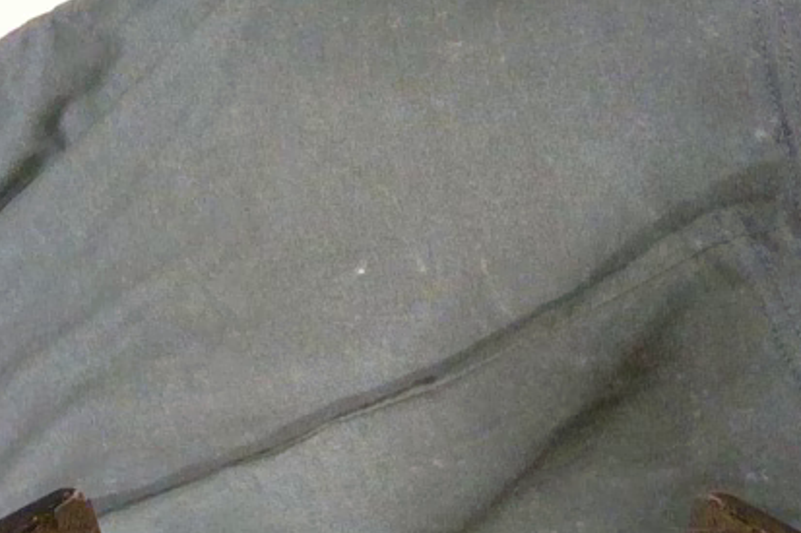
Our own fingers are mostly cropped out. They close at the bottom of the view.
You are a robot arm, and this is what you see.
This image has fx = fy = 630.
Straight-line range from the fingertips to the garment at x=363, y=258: 154 millimeters.
